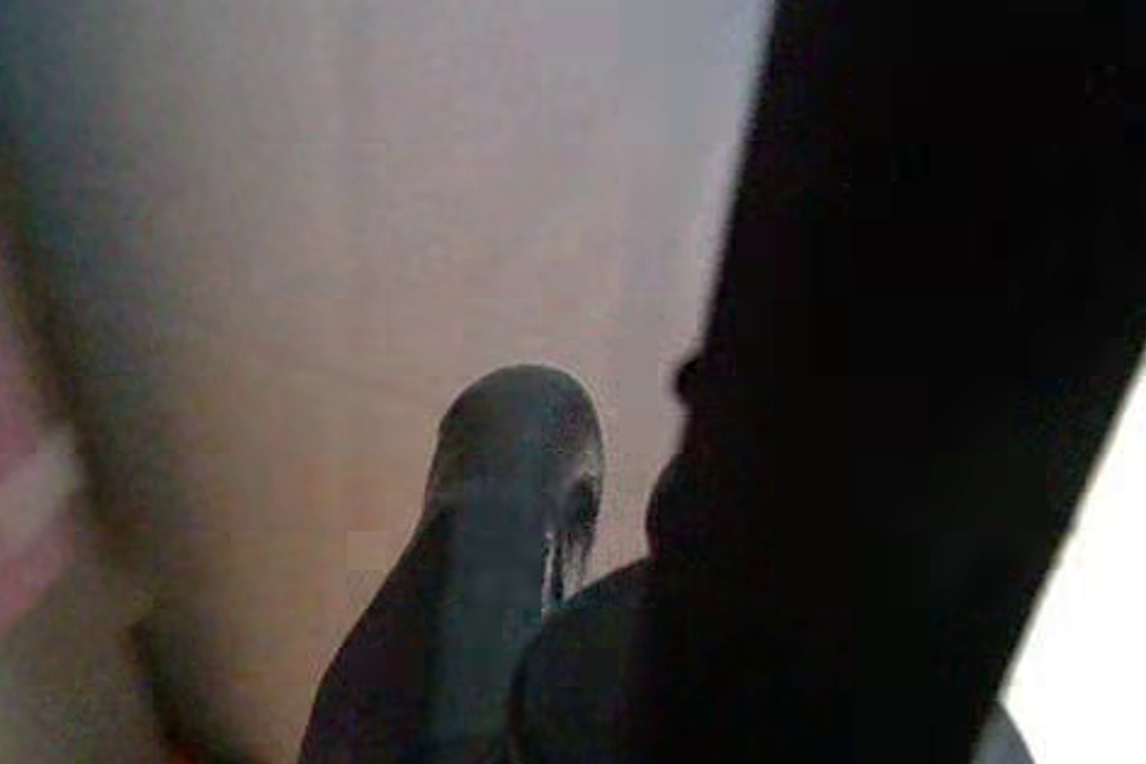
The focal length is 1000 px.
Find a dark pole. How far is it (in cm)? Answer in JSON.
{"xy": [1030, 25], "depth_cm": 4.7}
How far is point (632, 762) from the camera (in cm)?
6.2
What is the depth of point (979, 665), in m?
0.058
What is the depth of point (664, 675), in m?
0.061
